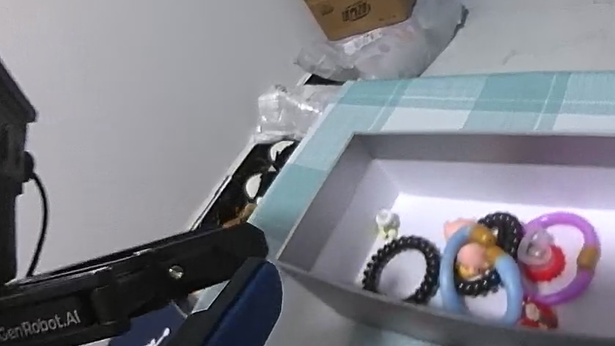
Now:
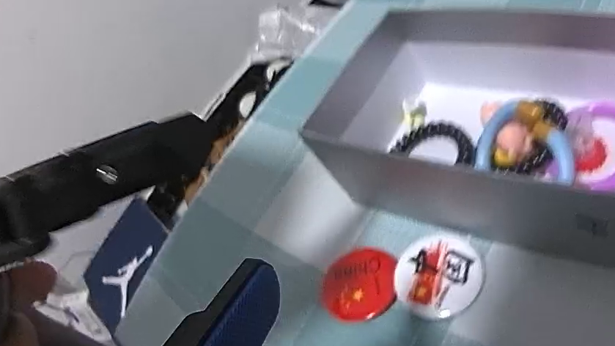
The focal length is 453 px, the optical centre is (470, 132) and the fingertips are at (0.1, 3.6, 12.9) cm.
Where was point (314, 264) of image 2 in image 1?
out of view
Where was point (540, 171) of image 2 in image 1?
[496, 289]
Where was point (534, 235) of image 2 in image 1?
out of view
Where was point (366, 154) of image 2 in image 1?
[335, 287]
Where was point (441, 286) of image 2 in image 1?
out of view
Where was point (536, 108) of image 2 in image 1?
[487, 234]
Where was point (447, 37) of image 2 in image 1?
[412, 155]
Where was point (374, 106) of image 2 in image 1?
[347, 225]
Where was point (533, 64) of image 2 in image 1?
[493, 177]
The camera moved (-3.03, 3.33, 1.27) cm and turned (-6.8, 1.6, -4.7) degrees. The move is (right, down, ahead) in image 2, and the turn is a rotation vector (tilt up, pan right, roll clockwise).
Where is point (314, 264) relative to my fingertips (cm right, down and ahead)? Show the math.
Same point in image 1: out of view, so can't triangulate
Depth: about 22.8 cm
Right of the camera: about -8.5 cm
Down from the camera: about 7.1 cm
From the fingertips = (right, down, depth) - fingertips = (-8.5, 7.1, 22.8) - (0.1, 3.6, 12.9) = (-8.6, 3.5, 9.9) cm
Between the fingers? no
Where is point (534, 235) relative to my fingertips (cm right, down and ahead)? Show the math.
Same point in image 1: out of view, so can't triangulate
Depth: about 18.5 cm
Right of the camera = (x - centre x) * depth / focal length = (534 - 470) * 18.5 / 453 = 2.6 cm
Down from the camera = (y - centre y) * depth / focal length = (235 - 132) * 18.5 / 453 = 4.2 cm
From the fingertips = (right, down, depth) - fingertips = (2.6, 4.2, 18.5) - (0.1, 3.6, 12.9) = (2.5, 0.6, 5.6) cm
Between the fingers? no
